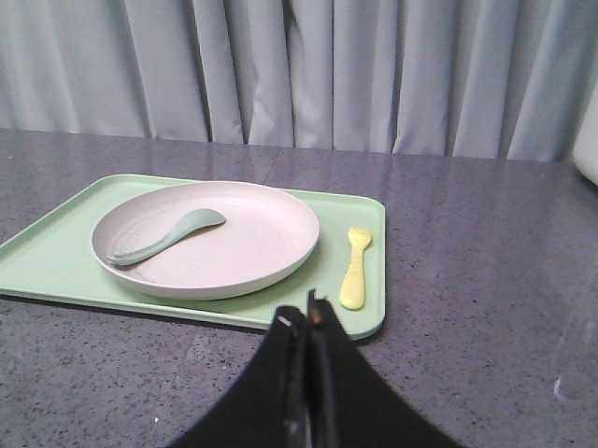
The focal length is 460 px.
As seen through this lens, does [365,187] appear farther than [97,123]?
No

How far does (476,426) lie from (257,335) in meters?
0.17

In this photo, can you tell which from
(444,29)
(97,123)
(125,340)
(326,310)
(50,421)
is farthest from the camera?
(97,123)

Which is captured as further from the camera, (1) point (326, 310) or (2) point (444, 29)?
(2) point (444, 29)

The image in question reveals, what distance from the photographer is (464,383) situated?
0.33 meters

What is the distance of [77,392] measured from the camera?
0.32m

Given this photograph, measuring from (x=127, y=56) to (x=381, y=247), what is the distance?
56.6 cm

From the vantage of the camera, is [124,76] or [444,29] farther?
[124,76]

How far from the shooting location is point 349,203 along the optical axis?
1.938 feet

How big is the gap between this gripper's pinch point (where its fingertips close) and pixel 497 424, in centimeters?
25.0

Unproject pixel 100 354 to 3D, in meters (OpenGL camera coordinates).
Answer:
(-0.148, -0.107, -0.352)

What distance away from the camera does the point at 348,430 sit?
0.06 meters

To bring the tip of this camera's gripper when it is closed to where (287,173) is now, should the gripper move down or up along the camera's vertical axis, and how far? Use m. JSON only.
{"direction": "up", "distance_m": 0.093}

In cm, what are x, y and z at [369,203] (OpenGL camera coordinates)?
(9.3, 1.3, -58.4)

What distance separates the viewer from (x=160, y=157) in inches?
29.47

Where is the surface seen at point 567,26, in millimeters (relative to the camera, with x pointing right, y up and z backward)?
(396, 272, -676)

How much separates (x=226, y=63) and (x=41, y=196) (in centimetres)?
35.4

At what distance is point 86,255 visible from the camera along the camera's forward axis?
0.47m

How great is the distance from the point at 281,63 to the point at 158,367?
1.832 ft

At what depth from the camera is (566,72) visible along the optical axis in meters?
0.70

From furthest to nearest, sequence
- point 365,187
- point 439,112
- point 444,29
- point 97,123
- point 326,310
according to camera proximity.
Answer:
1. point 97,123
2. point 439,112
3. point 444,29
4. point 365,187
5. point 326,310

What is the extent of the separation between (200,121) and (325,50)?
9.81 inches

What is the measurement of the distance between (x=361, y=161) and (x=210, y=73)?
0.29 m

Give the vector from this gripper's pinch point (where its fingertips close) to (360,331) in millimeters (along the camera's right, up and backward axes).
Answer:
(47, -61, -243)

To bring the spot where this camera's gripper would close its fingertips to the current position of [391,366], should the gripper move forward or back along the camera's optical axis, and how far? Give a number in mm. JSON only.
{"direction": "forward", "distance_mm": 230}

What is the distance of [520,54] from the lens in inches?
28.13

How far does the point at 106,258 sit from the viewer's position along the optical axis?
439 millimetres
